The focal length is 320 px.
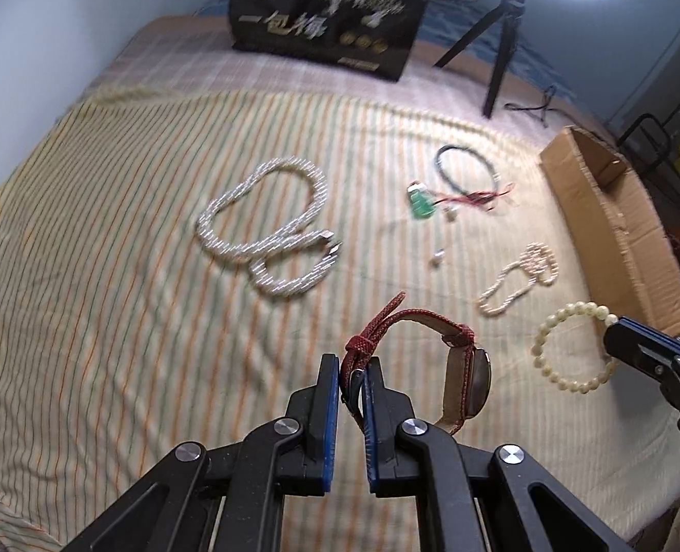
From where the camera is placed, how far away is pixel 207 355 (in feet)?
0.565

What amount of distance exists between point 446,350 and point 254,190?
7.08 inches

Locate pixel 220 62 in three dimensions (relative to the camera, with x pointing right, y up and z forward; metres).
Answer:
(-0.149, 0.265, 0.306)

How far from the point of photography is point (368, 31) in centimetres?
28.9

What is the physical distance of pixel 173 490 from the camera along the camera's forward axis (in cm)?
5.0

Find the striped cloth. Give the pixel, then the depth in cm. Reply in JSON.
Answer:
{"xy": [91, 295], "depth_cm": 16.9}

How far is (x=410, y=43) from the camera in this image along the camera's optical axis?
293 mm

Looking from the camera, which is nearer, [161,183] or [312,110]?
[161,183]

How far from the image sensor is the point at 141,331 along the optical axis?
168 millimetres

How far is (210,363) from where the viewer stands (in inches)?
6.71

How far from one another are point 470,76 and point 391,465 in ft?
1.774

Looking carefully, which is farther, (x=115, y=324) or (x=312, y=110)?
(x=312, y=110)

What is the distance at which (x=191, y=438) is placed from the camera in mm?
150

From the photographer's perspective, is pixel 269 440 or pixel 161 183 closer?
pixel 269 440

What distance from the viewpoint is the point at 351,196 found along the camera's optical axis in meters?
0.242

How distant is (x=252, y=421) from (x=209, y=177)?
0.180 m

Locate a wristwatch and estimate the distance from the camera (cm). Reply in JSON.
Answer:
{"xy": [470, 379], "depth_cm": 11.2}

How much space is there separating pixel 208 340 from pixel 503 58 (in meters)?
0.454

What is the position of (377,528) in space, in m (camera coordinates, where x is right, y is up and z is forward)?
(0.022, -0.151, 0.144)
